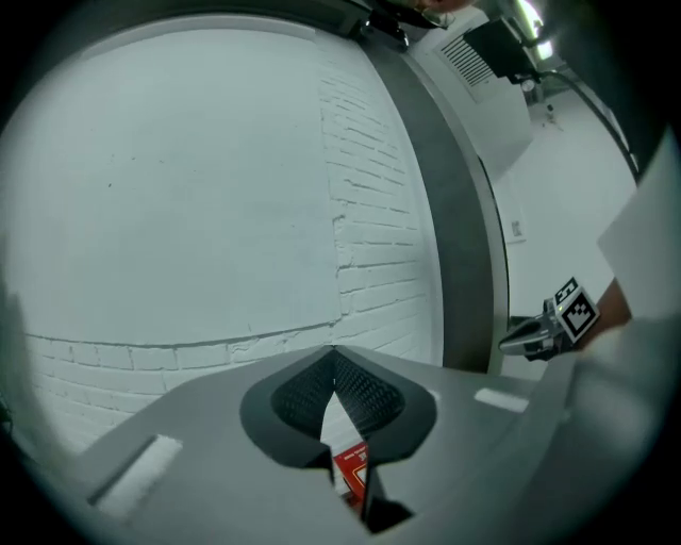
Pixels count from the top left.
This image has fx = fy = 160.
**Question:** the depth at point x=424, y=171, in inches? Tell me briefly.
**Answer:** Looking through the camera, point x=424, y=171 is about 23.0 in away.

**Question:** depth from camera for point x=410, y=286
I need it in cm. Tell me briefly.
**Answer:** Point x=410, y=286 sits 53.0 cm from the camera.

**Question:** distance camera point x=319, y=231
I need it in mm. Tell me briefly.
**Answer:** In camera coordinates, point x=319, y=231 has a depth of 381 mm.

